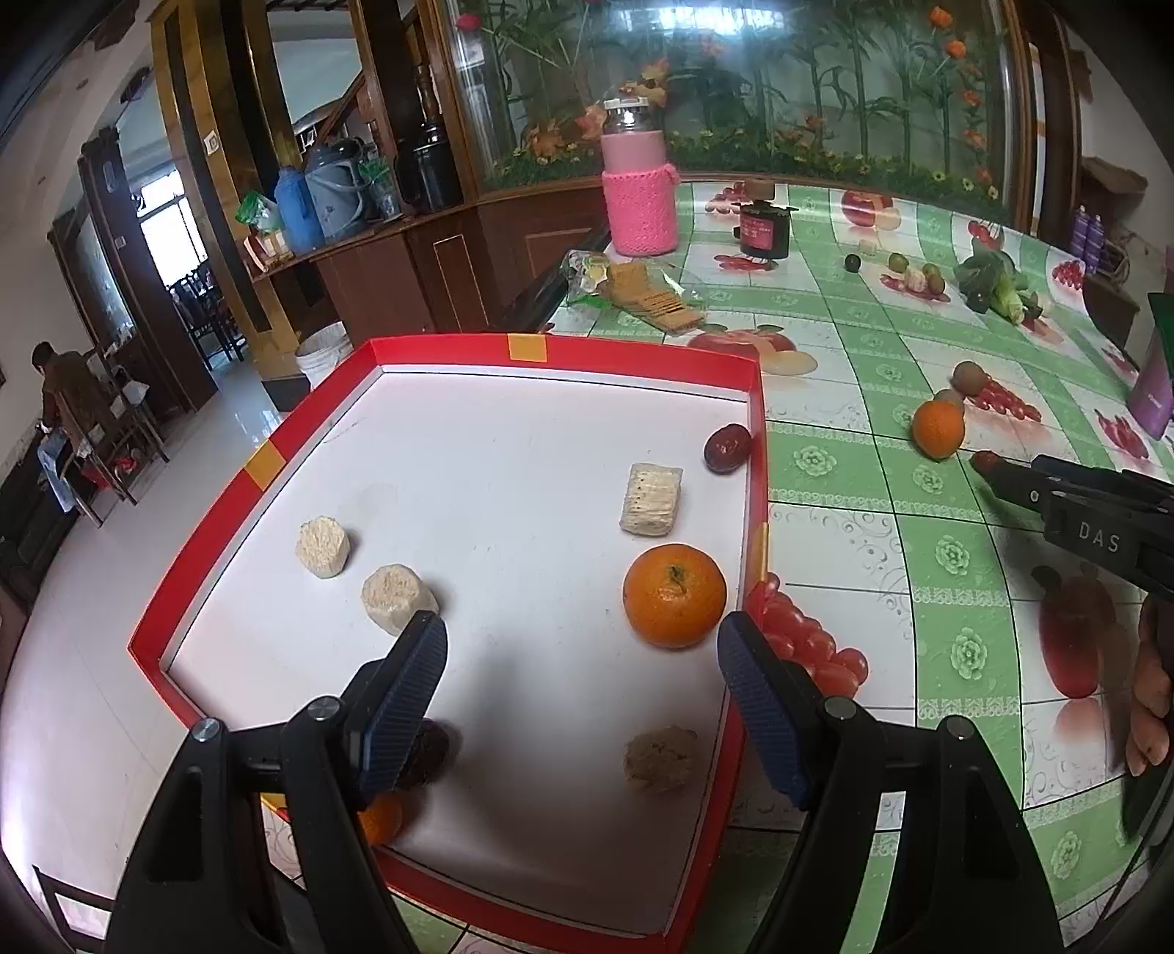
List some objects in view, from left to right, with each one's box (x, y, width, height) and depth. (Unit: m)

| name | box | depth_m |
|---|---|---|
| white tray with red border | [129, 335, 639, 619] | 0.116 |
| blue plastic jug | [274, 167, 52, 88] | 1.167 |
| beige dried piece | [295, 516, 56, 63] | 0.177 |
| orange fruit | [359, 792, 45, 55] | 0.101 |
| beige dried piece | [362, 564, 77, 72] | 0.144 |
| pink bottle | [601, 96, 78, 161] | 0.380 |
| beige dried piece | [620, 463, 63, 73] | 0.168 |
| orange fruit | [623, 543, 103, 106] | 0.135 |
| beige dried piece | [624, 725, 73, 68] | 0.114 |
| red date | [704, 423, 48, 51] | 0.196 |
| dark jar | [734, 199, 61, 62] | 0.395 |
| orange fruit | [911, 400, 54, 59] | 0.181 |

